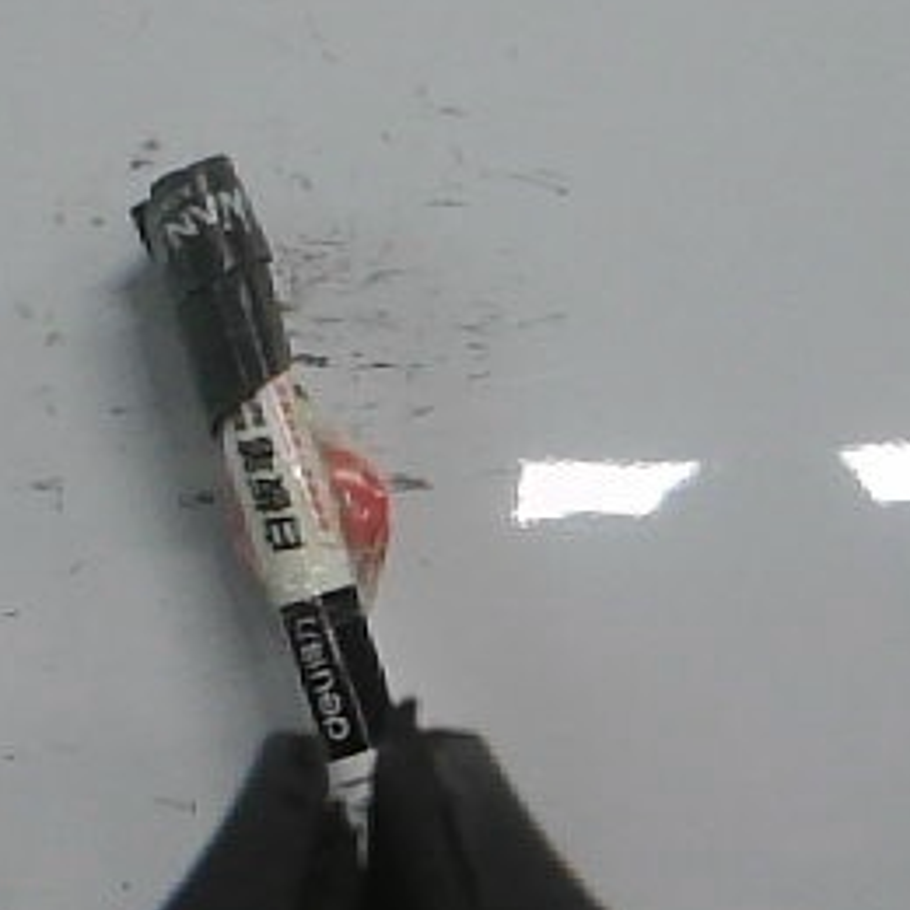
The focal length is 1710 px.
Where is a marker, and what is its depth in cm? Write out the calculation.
Pixel: (204, 236)
Endpoints: (237, 506), (326, 475)
Apparent span = sqrt((326 - 237)^2 + (506 - 475)^2) = 94 px
True span ≈ 1.7 cm
Depth = focal length * true span / apparent span = 1710 * 1.7 / 94 = 30.9 cm
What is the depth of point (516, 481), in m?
0.328
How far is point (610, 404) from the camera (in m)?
0.329
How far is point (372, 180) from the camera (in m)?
0.333
